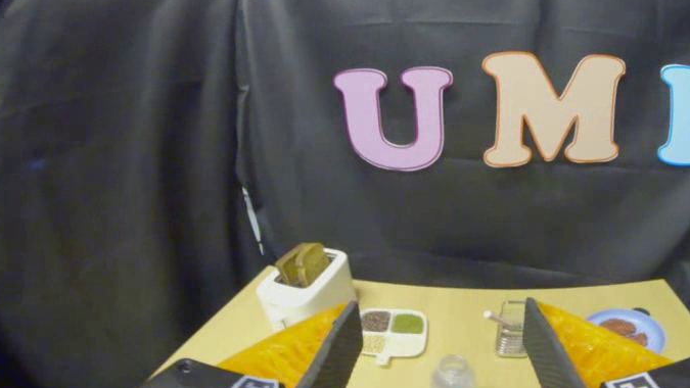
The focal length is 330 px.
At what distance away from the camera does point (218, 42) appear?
797mm

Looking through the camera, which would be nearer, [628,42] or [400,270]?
[628,42]

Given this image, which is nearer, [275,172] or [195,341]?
[195,341]

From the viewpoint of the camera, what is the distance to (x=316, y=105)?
2.746ft

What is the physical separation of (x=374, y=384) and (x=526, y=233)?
1.821 ft

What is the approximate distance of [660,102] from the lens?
49.4cm

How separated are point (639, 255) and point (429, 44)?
32.95 inches

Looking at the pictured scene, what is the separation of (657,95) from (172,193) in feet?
4.063

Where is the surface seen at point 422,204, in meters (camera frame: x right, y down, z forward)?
(0.194, 0.032, 0.829)

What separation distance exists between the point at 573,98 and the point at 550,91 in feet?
0.195

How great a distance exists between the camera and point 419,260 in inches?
35.20

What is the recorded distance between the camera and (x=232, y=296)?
0.949m

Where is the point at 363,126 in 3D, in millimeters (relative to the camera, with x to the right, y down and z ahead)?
(40, -191, 813)

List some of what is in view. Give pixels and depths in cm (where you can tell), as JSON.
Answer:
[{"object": "glass", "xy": [511, 329]}, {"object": "blue plate", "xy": [654, 336], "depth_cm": 38.2}, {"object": "divided tray", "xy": [393, 333], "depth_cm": 61.5}, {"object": "white toaster", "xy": [306, 286], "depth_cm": 60.9}]

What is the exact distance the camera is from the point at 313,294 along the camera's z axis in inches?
22.36

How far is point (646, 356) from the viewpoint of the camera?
0.197ft

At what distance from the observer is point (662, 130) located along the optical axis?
0.513 m

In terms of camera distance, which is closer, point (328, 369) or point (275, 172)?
point (328, 369)
